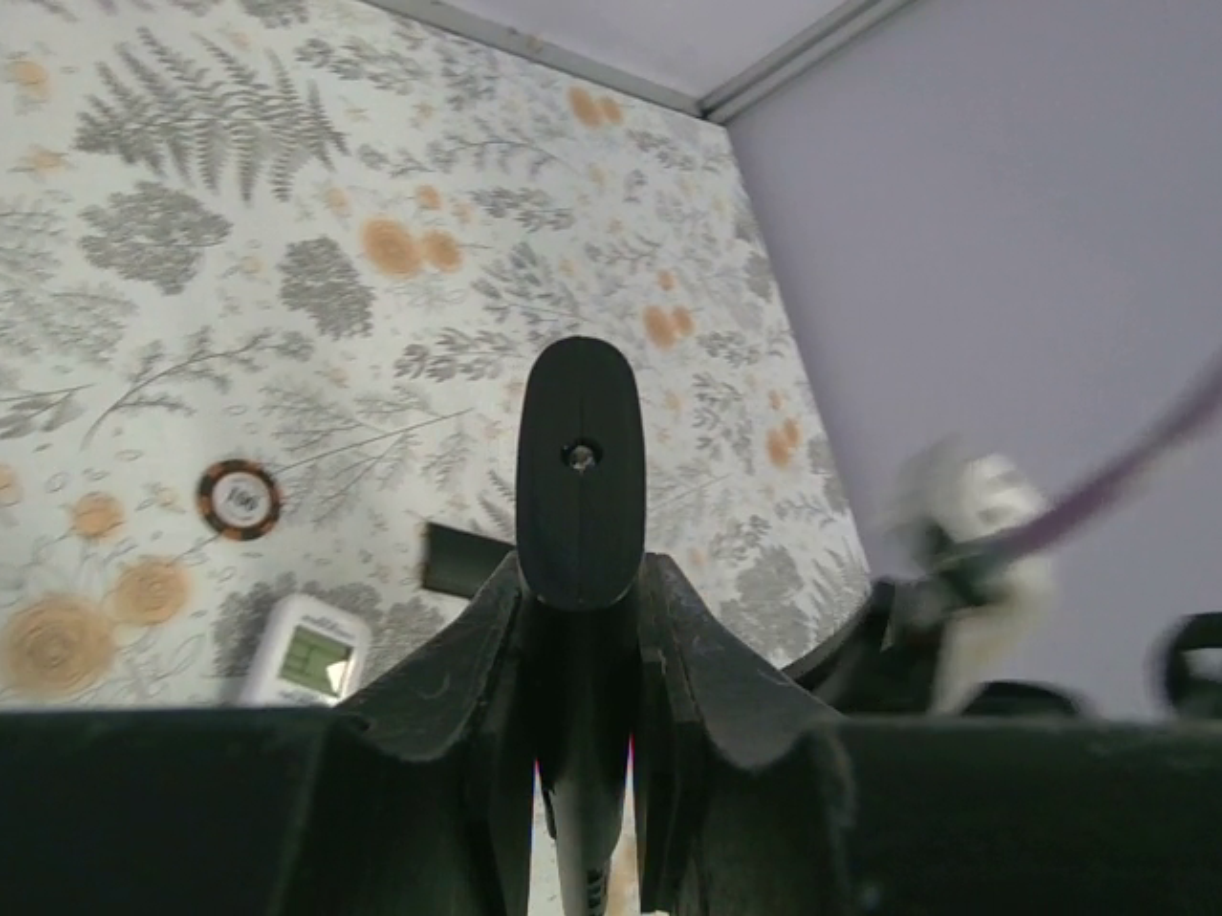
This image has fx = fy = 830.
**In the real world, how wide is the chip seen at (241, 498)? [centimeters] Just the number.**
3.8

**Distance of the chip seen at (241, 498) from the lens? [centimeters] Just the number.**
39.1

